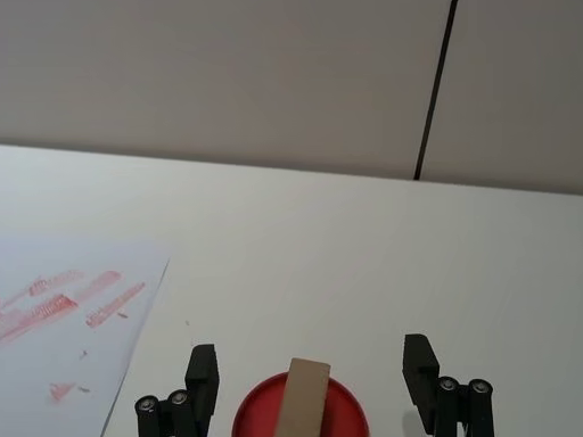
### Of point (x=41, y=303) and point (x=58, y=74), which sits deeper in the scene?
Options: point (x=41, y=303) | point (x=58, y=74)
point (x=58, y=74)

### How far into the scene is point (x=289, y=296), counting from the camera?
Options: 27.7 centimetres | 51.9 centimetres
27.7 centimetres

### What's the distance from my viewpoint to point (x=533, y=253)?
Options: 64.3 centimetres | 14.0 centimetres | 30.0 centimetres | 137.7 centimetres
30.0 centimetres

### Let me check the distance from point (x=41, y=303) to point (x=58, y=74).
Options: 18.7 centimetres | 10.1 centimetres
18.7 centimetres

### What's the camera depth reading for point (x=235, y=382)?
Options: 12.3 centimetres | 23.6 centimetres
23.6 centimetres

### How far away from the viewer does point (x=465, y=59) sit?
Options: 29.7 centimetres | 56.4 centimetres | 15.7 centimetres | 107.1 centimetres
29.7 centimetres

